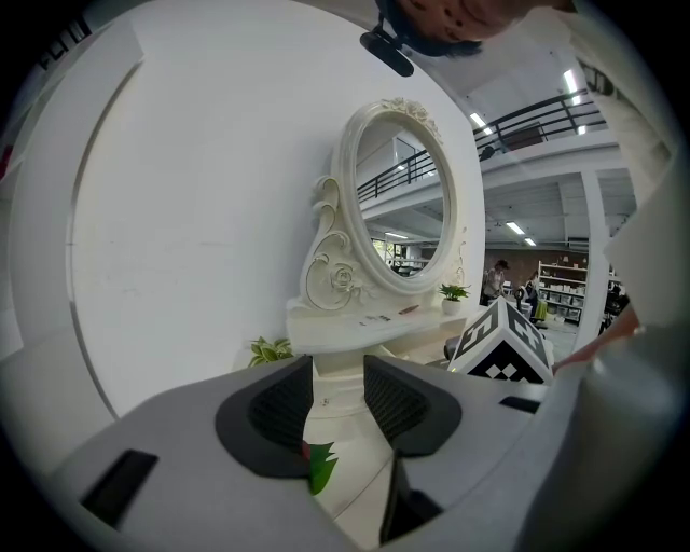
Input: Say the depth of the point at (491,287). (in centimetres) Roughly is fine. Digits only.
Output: 302
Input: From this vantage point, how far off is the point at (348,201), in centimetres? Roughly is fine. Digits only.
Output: 35
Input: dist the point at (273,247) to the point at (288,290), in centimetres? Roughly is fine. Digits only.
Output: 11
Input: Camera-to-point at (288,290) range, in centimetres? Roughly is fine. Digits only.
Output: 40
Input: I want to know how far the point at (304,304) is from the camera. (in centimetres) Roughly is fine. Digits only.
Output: 35
